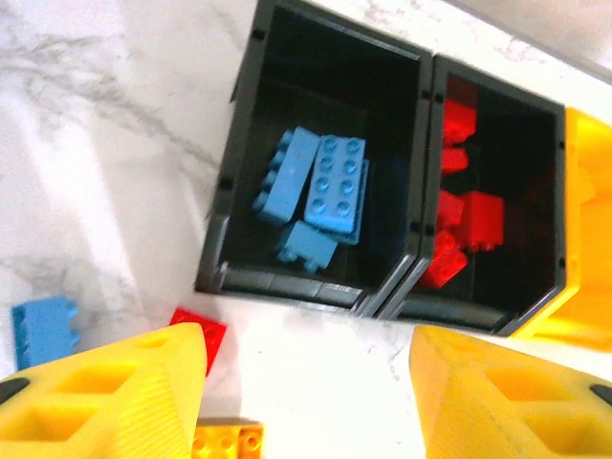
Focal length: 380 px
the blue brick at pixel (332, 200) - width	31 mm
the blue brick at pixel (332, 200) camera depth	243 mm
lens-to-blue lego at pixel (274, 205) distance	242 mm
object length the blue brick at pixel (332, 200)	65 mm
